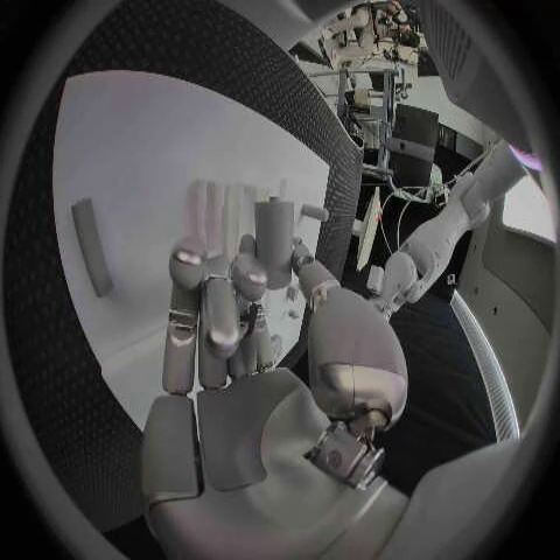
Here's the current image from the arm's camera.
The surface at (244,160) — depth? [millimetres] Depth: 140 mm.
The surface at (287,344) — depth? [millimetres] Depth: 386 mm.
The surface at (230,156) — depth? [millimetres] Depth: 128 mm.
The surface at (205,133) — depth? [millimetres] Depth: 102 mm.
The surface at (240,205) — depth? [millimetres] Depth: 156 mm.
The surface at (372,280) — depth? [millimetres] Depth: 327 mm.
